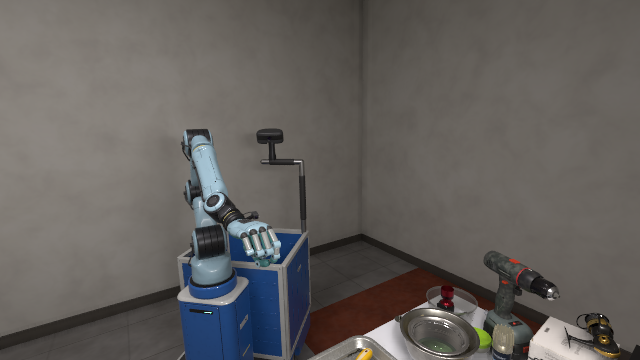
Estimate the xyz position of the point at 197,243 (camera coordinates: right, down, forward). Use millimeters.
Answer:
(-495, 257, 1219)

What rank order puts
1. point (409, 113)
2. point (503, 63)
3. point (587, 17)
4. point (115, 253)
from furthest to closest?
point (409, 113)
point (115, 253)
point (503, 63)
point (587, 17)

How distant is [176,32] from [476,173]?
93.06 inches

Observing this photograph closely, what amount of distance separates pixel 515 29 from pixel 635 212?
1.22 m

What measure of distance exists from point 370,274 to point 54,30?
9.087 feet

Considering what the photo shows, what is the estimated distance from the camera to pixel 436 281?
249.8 cm

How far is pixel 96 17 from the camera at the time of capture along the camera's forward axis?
6.119 ft

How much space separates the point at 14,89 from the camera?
171.6cm

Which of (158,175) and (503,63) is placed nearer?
(503,63)

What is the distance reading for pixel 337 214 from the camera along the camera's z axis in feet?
10.37

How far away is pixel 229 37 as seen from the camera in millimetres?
2310

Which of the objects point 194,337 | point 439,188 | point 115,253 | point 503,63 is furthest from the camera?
point 439,188

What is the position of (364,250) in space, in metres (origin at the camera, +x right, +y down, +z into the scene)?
(0.462, 0.732, 3.130)

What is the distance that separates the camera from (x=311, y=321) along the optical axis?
2.03 meters

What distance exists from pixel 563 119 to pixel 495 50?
0.62m

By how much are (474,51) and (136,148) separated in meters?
2.44

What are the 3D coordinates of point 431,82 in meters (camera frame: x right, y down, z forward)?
(0.894, -0.781, 2.417)

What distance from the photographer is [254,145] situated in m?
2.55

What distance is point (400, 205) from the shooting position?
2.86 meters

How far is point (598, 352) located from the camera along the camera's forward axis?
0.64 metres

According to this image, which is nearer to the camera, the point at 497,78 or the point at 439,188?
the point at 497,78

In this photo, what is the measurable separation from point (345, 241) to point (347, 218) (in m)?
0.25

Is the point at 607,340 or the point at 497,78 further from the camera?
the point at 497,78
